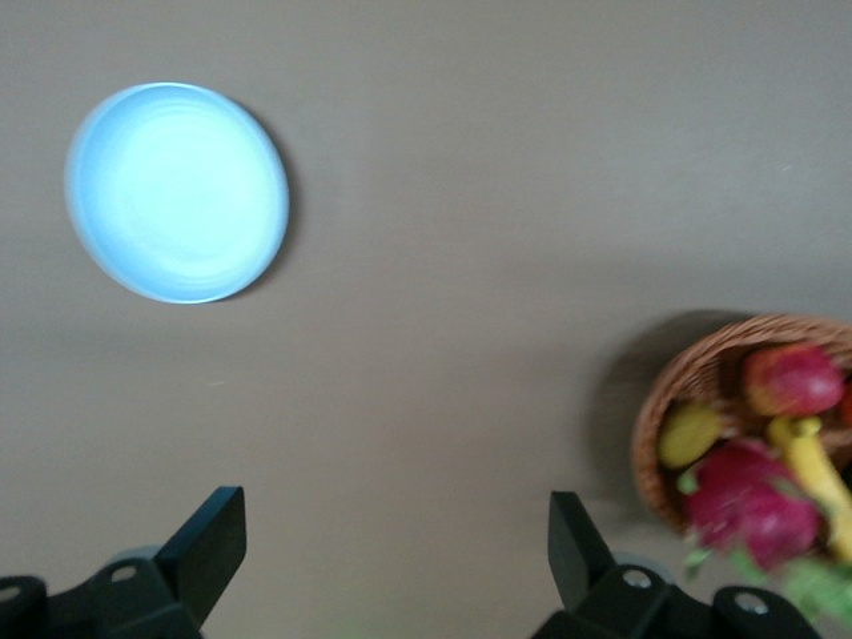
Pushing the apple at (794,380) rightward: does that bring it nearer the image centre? no
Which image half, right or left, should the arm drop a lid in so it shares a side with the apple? right
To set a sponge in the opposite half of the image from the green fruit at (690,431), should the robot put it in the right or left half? left
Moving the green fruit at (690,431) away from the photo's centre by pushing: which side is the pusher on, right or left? left
